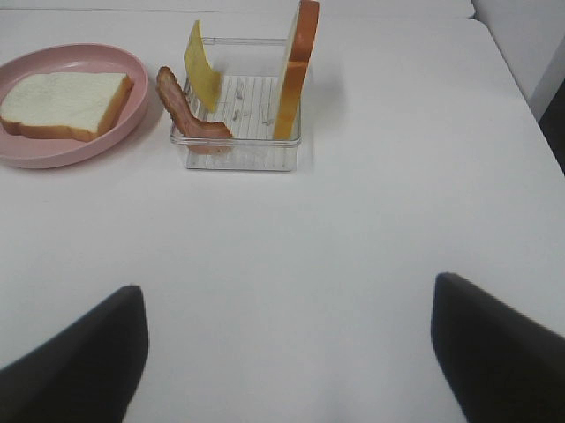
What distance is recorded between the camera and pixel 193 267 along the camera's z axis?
0.40 meters

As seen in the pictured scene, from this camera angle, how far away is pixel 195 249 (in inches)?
16.22

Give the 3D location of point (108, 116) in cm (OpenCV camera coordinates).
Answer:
(-19.6, -8.9, 49.9)

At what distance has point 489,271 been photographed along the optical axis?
0.40 meters

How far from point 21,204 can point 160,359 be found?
0.23 meters

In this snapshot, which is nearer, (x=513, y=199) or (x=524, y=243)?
(x=524, y=243)

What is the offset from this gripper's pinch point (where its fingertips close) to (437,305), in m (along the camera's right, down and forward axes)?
(0.040, -0.003, -0.004)

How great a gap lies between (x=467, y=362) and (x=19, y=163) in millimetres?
478

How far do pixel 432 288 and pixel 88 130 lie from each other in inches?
15.11

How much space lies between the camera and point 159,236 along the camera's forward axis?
42.2 cm

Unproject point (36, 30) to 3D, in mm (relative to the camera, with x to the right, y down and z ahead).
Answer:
(-359, -242, 651)

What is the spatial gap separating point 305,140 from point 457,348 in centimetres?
41.3

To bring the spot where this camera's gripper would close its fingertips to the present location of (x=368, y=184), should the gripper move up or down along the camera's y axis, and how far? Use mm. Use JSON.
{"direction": "up", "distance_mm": 43}

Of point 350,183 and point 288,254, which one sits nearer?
point 288,254

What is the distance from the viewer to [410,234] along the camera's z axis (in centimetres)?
42.2

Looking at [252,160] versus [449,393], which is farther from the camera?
[252,160]

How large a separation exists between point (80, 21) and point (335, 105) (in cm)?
41.5

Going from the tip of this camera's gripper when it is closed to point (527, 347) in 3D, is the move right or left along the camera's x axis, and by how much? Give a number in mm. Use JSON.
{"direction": "right", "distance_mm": 44}

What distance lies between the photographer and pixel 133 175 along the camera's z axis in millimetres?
473

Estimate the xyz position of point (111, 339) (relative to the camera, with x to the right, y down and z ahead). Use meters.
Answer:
(-0.037, 0.031, 0.097)

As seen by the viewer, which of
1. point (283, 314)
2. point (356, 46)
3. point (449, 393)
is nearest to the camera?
point (449, 393)

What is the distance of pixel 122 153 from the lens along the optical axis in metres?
0.49

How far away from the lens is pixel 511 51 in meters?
0.59

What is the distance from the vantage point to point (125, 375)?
104 mm

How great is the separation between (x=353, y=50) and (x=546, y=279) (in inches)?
15.11

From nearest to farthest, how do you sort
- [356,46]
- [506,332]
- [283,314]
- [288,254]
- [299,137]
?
[506,332], [283,314], [288,254], [299,137], [356,46]

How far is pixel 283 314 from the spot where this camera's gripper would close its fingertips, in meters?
0.26
